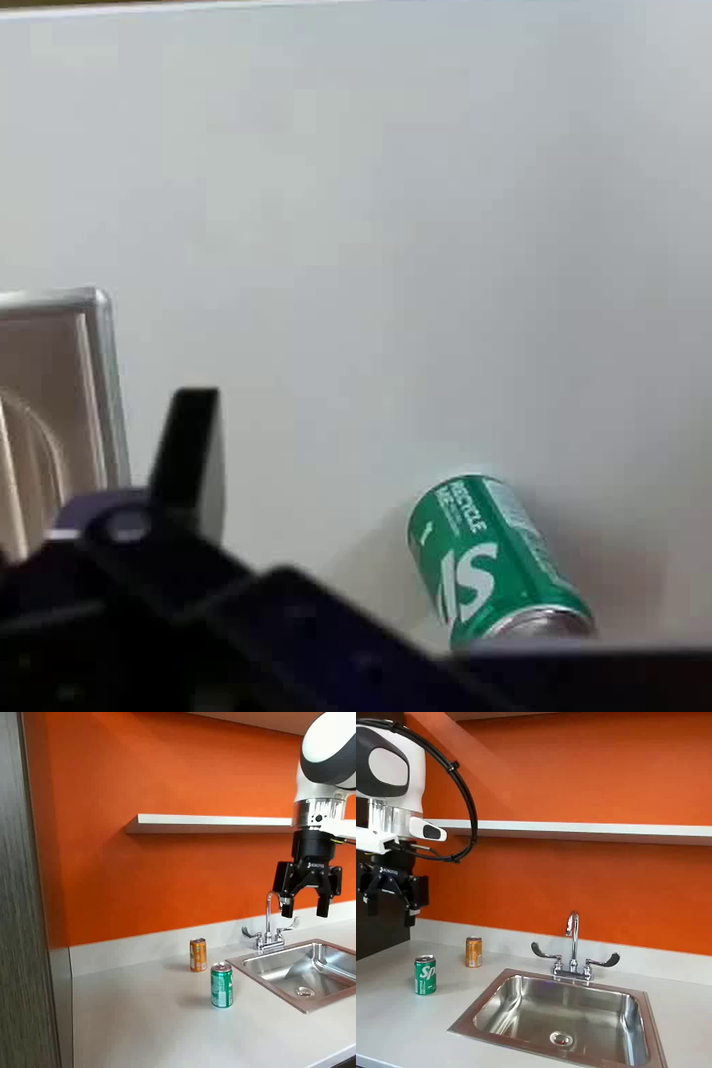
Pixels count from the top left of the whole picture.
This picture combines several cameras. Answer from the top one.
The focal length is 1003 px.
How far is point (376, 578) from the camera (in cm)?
49.1
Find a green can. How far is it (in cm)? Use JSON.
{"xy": [494, 554], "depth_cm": 41.8}
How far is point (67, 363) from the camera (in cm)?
43.0
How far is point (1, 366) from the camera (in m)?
0.427
